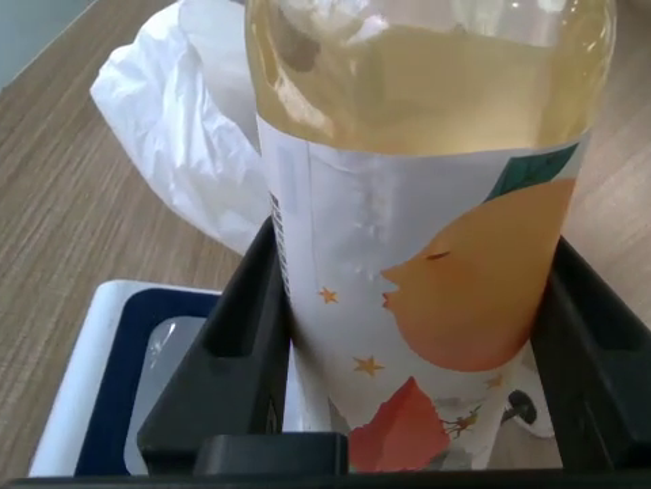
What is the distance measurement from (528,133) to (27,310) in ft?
0.736

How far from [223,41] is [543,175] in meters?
0.271

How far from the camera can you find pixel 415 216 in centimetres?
7.0

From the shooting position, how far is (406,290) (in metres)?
0.080

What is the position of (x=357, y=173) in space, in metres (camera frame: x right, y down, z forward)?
(0.005, -0.011, 0.066)

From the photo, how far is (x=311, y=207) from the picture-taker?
75mm

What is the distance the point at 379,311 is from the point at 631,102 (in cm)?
44.1

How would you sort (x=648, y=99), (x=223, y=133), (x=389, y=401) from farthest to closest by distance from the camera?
(x=648, y=99)
(x=223, y=133)
(x=389, y=401)

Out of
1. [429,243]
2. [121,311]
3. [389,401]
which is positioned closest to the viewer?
[429,243]

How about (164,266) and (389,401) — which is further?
(164,266)

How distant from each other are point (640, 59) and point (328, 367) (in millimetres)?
467

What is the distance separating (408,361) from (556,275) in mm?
37

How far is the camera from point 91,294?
228mm

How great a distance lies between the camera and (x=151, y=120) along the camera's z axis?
0.854 feet

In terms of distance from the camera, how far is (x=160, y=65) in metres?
0.260

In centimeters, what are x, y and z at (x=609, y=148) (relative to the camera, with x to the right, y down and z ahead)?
(27.4, -9.2, 40.1)

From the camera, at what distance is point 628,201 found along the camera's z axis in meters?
0.370

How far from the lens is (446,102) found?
0.061 m

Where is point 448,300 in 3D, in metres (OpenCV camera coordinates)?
(0.023, 0.011, 0.081)

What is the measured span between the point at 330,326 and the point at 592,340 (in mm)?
49

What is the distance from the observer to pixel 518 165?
0.065 m

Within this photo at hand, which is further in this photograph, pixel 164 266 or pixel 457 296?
pixel 164 266

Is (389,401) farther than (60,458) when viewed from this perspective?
No
